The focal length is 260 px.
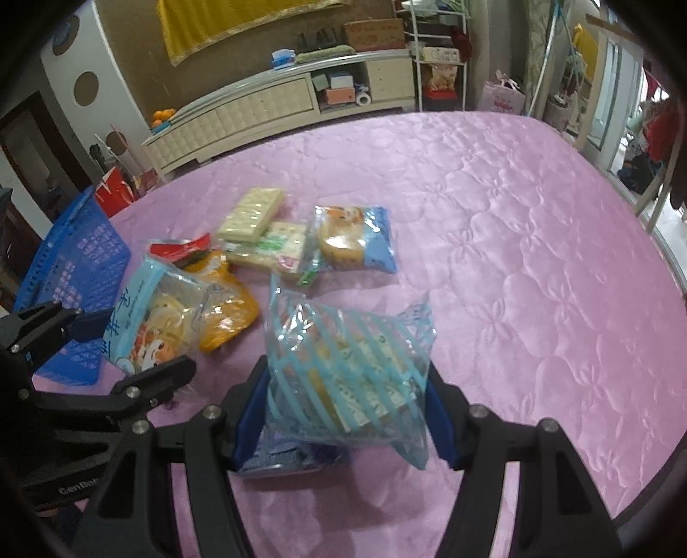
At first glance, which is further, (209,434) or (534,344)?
(534,344)

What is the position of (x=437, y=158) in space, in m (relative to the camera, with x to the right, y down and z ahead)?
(0.114, -0.163, 0.277)

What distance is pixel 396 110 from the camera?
131.3 cm

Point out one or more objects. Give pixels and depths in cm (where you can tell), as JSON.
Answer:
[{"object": "cream cabinet", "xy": [258, 111], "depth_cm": 118.8}, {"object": "clear blue-striped biscuit packet", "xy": [348, 369]}, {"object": "pink quilted cloth", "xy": [515, 257], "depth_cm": 18.7}, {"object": "orange packet", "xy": [228, 313], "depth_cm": 19.1}]

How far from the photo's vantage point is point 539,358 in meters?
0.142

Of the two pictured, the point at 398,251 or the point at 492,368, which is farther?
the point at 398,251

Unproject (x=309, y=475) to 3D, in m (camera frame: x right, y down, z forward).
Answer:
(-0.022, 0.114, 0.133)

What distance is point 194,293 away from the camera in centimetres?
13.8

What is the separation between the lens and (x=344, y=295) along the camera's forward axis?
0.651 feet

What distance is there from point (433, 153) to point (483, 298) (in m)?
0.210

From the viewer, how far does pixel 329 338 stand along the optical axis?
9.8cm

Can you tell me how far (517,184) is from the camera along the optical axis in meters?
0.234

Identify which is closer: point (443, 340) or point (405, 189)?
point (443, 340)

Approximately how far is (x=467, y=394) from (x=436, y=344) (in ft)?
0.132

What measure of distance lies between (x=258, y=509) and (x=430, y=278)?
0.209 metres

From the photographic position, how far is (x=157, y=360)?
11.5 cm

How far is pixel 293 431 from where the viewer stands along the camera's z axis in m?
0.087

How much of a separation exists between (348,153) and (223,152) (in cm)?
150.3
